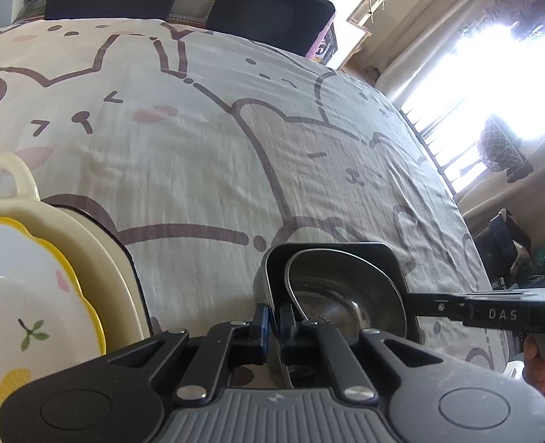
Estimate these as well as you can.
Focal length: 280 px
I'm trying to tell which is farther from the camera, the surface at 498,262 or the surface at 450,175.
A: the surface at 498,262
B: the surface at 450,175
B
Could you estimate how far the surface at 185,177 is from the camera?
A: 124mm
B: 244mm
B
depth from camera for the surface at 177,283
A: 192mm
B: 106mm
A
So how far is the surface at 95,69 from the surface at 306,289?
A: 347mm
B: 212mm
A
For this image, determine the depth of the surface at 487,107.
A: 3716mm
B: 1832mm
B
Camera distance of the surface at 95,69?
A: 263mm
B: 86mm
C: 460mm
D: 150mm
A
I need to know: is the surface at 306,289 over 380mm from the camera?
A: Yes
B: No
B
